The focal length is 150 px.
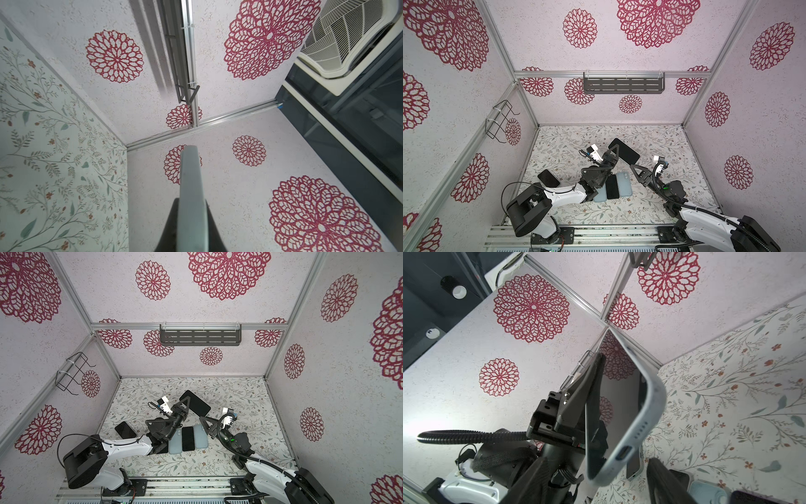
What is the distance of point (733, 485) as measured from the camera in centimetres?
26.5

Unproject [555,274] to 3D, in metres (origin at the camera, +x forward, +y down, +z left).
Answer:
(0.844, -0.536, 0.270)

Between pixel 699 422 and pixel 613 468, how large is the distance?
40.6cm

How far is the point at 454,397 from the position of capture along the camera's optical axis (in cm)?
63.4

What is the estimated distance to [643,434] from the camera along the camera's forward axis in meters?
0.074

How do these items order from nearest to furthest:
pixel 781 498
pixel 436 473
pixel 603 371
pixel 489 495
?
pixel 603 371
pixel 781 498
pixel 489 495
pixel 436 473

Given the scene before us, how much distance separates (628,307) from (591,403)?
2.256ft

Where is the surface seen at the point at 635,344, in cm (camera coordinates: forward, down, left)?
(89.7, -17.8, -17.5)

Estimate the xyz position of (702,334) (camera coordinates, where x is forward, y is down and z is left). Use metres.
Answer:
(0.638, -0.163, -0.393)

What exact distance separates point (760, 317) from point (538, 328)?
0.858 meters

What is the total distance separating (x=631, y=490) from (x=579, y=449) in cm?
39.9

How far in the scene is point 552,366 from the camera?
2.534ft

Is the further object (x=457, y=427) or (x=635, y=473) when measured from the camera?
(x=457, y=427)

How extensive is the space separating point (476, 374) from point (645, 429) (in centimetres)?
84.8

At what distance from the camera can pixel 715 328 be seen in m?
0.593

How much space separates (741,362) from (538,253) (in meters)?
0.995

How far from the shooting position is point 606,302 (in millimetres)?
754

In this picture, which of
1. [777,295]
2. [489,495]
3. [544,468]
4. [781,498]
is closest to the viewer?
[544,468]

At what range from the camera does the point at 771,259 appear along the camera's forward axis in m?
0.395

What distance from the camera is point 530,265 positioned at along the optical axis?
0.856 metres

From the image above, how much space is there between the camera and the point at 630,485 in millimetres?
490

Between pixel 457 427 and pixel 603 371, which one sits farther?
pixel 457 427

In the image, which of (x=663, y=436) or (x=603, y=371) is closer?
(x=603, y=371)
